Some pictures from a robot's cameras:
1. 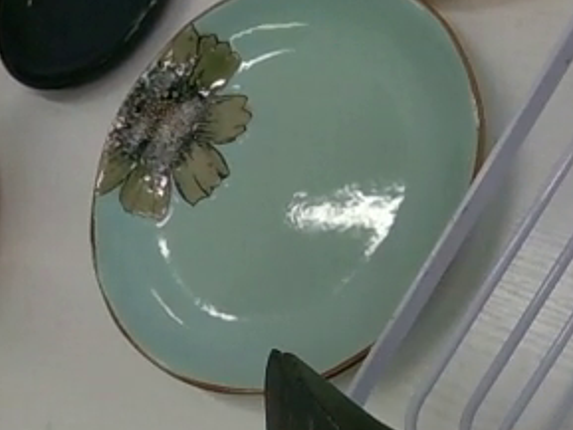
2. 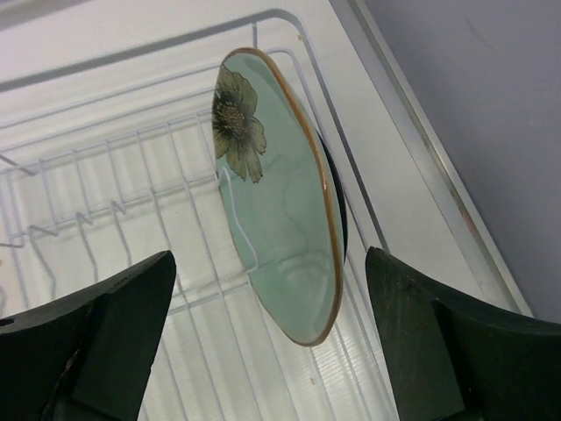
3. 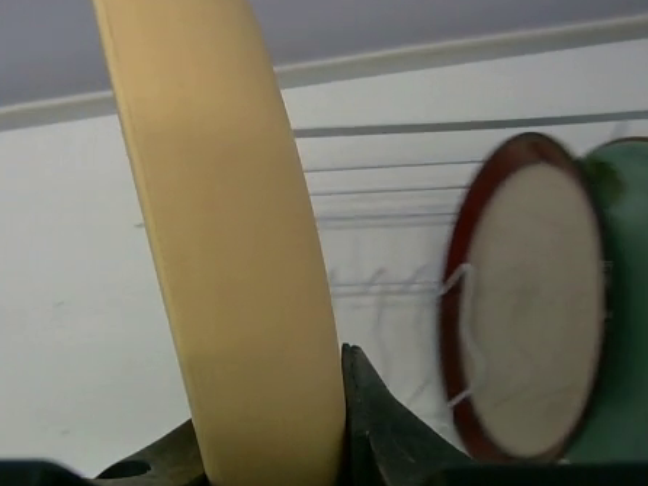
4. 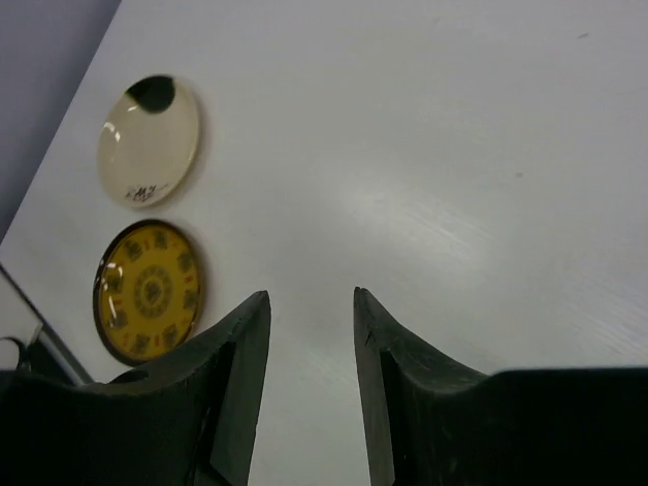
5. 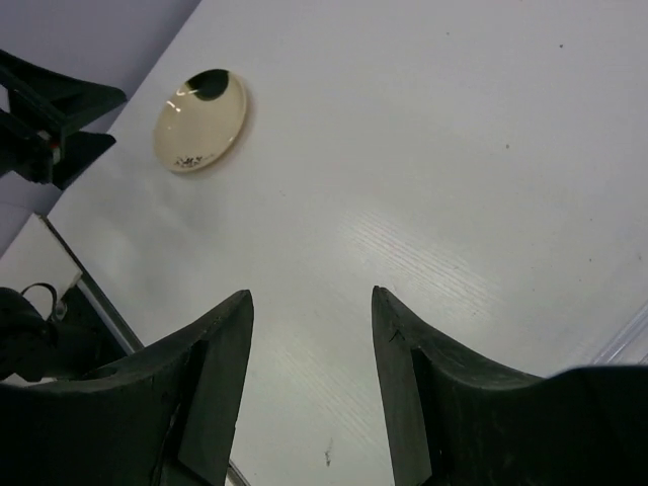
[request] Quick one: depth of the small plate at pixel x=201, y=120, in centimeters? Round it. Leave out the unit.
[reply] 54
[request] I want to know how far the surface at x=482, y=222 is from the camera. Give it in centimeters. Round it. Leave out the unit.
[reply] 35
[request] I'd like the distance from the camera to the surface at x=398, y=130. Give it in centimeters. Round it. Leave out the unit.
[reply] 41
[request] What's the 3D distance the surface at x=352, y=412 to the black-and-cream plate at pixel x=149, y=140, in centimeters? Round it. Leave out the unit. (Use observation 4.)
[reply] 35
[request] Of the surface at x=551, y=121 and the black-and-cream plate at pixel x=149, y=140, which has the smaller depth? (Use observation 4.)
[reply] surface at x=551, y=121
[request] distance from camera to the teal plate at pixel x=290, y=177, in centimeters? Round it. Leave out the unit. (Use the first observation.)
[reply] 38
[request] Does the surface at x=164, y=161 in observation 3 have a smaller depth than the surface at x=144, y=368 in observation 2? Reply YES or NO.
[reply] YES.
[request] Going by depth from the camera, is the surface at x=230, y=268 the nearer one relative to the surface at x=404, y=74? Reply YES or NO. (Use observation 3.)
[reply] YES.
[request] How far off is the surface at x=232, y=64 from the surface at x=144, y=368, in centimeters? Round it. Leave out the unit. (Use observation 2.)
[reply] 18
